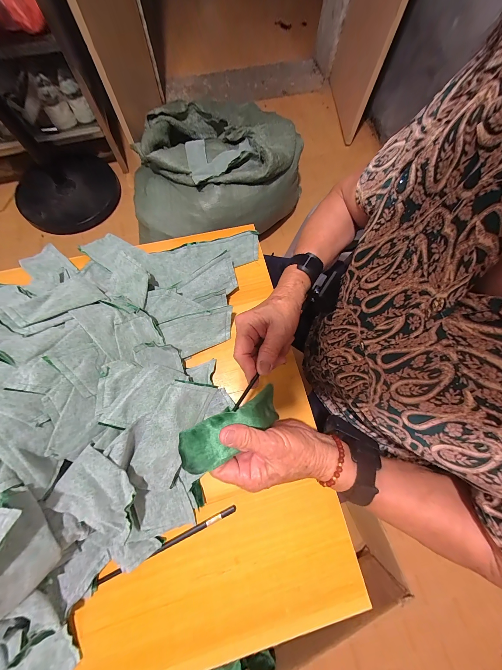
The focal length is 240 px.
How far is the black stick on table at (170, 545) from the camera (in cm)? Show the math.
Endpoints: (96, 584), (236, 506)
True size ≈ 20.3 cm
Apparent size = √((236 − 96)² + (584 − 506)²) = 160 px
Distance from the camera = focal length × true size / apparent size = 240 × 20.3 / 160 = 30.4 cm
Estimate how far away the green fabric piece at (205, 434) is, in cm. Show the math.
Endpoints: (181, 460), (274, 408)
True size ≈ 12.6 cm
Apparent size = √((274 − 181)² + (460 − 408)²) = 107 px
Distance from the camera = focal length × true size / apparent size = 240 × 12.6 / 107 = 28.3 cm
